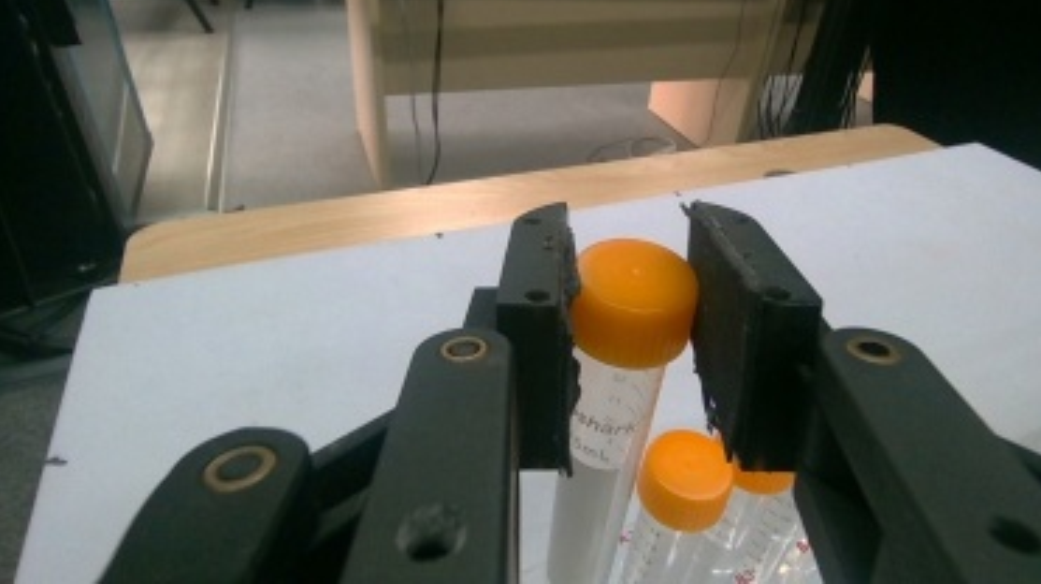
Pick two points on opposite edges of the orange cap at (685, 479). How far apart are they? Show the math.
Physical size ~ 2.2 cm
Opposite edges: (672, 525), (699, 434)
Size in pixels = sqrt((699 - 672)**2 + (525 - 434)**2) = 95 px
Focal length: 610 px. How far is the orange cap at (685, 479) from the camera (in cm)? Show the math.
Distance from the camera = focal length * physical size / size in pixels = 610 * 2.2 / 95 = 14.1 cm
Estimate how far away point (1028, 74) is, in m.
1.153
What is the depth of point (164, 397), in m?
0.289
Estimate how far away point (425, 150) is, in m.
1.893
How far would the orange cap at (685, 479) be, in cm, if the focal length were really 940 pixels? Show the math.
Distance from the camera = focal length * physical size / size in pixels = 940 * 2.2 / 95 = 21.8 cm
